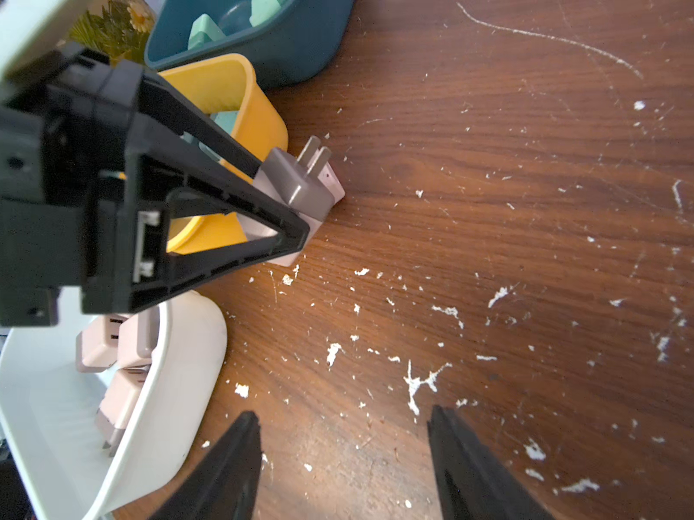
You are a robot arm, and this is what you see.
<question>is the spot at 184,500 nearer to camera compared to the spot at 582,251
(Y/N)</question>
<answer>Y.</answer>
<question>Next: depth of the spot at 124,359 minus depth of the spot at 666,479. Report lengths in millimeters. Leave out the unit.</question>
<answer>131</answer>
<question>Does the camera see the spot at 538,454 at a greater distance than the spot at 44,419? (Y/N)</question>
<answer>N.</answer>
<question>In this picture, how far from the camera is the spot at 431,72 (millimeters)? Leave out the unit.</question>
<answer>245</answer>
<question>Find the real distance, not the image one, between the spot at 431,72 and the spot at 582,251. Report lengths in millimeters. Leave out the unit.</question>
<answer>173</answer>
